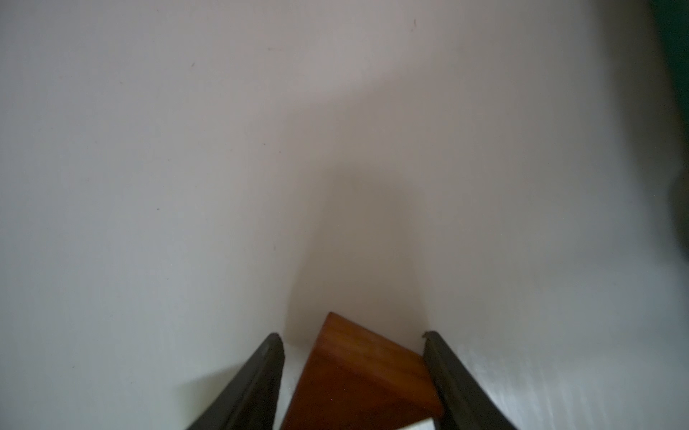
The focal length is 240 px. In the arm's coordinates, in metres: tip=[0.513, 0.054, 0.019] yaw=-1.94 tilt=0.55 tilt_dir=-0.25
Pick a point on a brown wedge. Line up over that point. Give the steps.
Brown wedge: at (357, 372)
Spot straight below the gripper: (350, 348)
Offset right in the image: about 0.003 m
Offset up in the image: about 0.001 m
Image right, in the arm's axes = (cos(yaw), sin(yaw)) = (cos(-1.94), sin(-1.94)) = (-0.361, -0.933)
Image up, in the arm's axes = (-sin(yaw), cos(yaw)) = (0.933, -0.361)
Move = offset right * image right + offset up * image up = 0.003 * (-0.361, -0.933) + 0.001 * (0.933, -0.361) = (0.000, -0.003) m
Goal = tip + move = (0.513, 0.054) + (0.000, -0.003) = (0.513, 0.051) m
Length of the move = sqrt(0.000^2 + (-0.003)^2) = 0.003 m
Lined up before the move (within 0.02 m)? 0.003 < 0.02, so yes
